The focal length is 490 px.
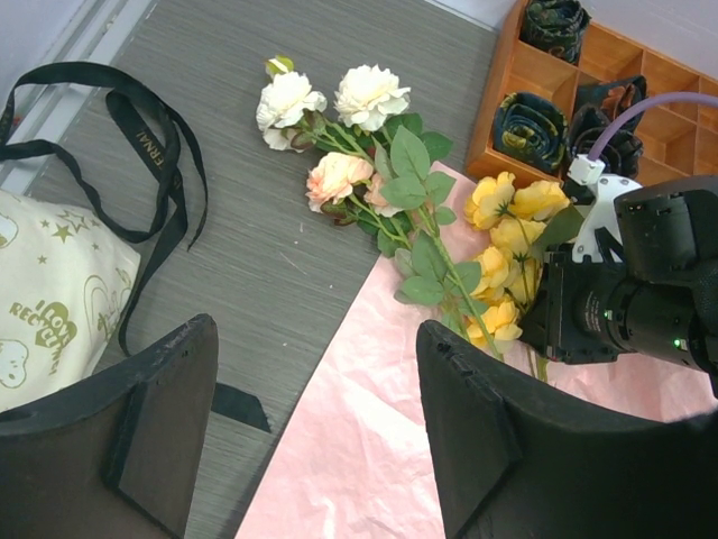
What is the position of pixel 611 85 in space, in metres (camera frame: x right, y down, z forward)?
(0.286, -0.208, 0.571)

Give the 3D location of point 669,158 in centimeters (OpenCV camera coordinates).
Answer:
(39.3, -14.0, 64.3)

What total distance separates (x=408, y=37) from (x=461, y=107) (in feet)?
0.366

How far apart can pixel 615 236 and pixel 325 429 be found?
28.7 centimetres

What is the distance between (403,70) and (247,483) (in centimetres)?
48.0

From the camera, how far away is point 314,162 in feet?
1.674

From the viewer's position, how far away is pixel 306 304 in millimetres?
460

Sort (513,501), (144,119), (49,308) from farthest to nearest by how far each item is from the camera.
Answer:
(144,119) > (49,308) > (513,501)

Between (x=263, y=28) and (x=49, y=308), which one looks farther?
(x=263, y=28)

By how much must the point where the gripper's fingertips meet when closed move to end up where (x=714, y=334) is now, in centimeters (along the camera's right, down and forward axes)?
(21.7, 1.8, 14.3)

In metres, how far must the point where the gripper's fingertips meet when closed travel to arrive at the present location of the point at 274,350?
0.301

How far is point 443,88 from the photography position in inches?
23.30

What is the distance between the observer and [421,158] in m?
0.454

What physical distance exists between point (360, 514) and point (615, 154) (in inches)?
18.07

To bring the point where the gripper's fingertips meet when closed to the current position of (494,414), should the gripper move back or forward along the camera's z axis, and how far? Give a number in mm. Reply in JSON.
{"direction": "back", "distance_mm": 65}

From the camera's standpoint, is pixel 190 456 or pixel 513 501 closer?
pixel 513 501

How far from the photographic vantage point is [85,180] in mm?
437

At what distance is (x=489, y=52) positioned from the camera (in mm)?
633

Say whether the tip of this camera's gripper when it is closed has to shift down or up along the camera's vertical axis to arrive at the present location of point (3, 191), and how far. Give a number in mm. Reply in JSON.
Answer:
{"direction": "up", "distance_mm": 76}

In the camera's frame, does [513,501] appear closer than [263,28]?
Yes

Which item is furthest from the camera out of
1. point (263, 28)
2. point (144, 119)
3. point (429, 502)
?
point (263, 28)

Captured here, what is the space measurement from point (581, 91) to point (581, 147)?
0.268ft

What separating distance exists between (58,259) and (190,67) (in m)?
0.271

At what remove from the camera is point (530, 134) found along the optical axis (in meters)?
0.548

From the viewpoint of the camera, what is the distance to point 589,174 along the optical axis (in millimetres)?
395

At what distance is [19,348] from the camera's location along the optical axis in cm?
31.0

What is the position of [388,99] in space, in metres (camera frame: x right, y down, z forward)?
(0.028, -0.163, 0.468)
